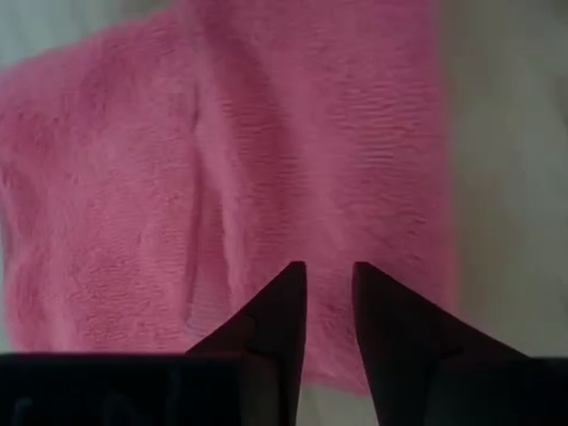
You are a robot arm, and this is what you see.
Operator: 9 cm — is the pink microfiber towel at (215,178) closer than that to the camera?
Robot: No.
Operator: 29 cm — is the surface at (192,304) closer than that to the camera?
Robot: Yes.
Operator: 6 cm — is the surface at (553,292) closer than that to the camera?
Robot: No.
Operator: 20 cm — is the surface at (356,134) closer than that to the camera?
Robot: Yes.
